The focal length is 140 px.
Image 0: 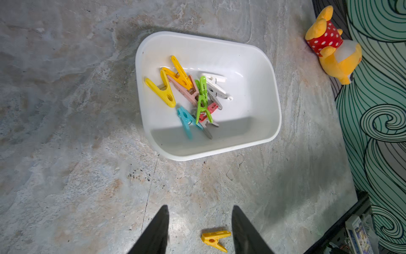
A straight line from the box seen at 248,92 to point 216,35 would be 5.4 inches long.
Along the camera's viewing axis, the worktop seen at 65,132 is 7.5 inches out.
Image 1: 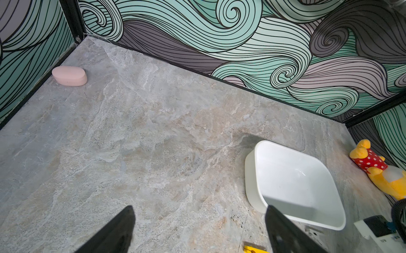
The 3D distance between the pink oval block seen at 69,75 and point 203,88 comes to 13.9 inches.
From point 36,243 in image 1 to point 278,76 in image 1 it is 29.9 inches.
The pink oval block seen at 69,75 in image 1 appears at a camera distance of 12.8 inches.
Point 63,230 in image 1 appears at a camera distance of 8.9 inches.
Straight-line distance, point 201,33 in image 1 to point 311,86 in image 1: 19.9 inches.
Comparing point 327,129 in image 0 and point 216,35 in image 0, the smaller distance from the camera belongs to point 216,35 in image 0.
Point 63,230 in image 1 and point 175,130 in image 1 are 10.3 inches apart.
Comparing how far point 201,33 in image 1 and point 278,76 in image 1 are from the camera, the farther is point 278,76 in image 1.
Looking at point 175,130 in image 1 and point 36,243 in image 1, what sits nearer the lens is point 36,243 in image 1.
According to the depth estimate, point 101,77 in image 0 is 8.4 inches from the camera.
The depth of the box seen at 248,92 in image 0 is 12.9 inches.
